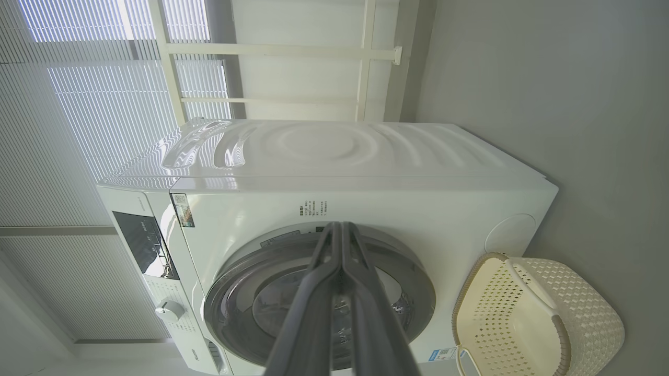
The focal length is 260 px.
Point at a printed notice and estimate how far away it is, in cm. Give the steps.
Location: (312, 208)
Edges: (299, 208), (327, 208)
Apparent span = 327 − 299 = 28 px
Real span ≈ 4.9 cm
Distance from the camera = focal length × real span ÷ apparent span = 260 × 4.9 ÷ 28 = 45.5 cm
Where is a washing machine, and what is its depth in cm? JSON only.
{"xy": [223, 201], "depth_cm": 42.9}
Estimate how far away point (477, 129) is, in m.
0.753
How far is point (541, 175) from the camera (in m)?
0.528
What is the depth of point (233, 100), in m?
1.267
